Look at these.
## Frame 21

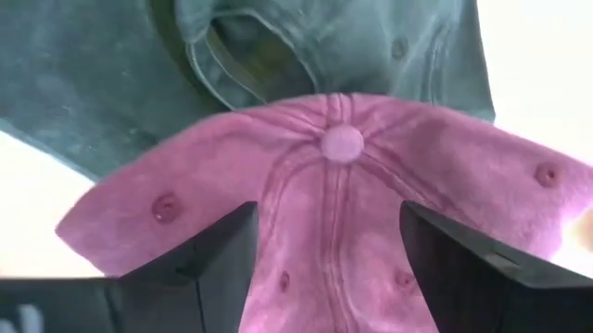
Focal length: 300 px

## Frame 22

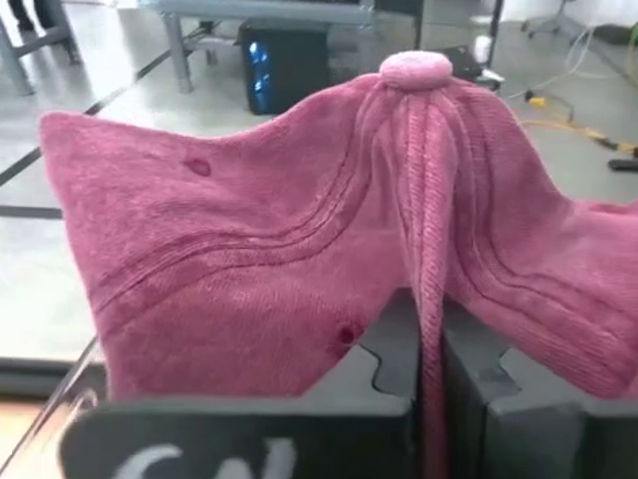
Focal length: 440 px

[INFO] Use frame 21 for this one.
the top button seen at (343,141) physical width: 1.6 cm
